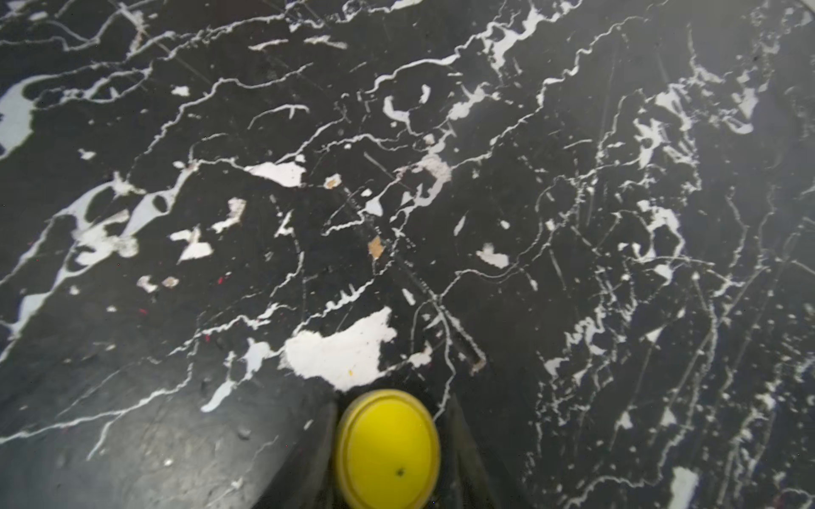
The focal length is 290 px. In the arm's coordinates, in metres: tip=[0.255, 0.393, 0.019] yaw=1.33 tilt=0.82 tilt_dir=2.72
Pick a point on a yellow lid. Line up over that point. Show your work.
Yellow lid: pixel (388, 450)
Going straight down, the gripper lands at: (397, 420)
Offset right in the picture ≈ -0.005 m
Offset up in the picture ≈ -0.006 m
Picture right, in the arm's axes = (cos(yaw), sin(yaw)) = (cos(1.33), sin(1.33)) = (0.238, 0.971)
Picture up, in the arm's axes = (-sin(yaw), cos(yaw)) = (-0.971, 0.238)
Move = offset right × picture right + offset up × picture up = -0.005 × (0.238, 0.971) + (-0.006) × (-0.971, 0.238) = (0.005, -0.006) m
Target = tip + move = (0.255, 0.393) + (0.005, -0.006) = (0.260, 0.387) m
Length of the move = √(0.005² + (-0.006)²) = 0.008 m
Lined up before moving (within 0.02 m)? 0.008 < 0.02, so yes
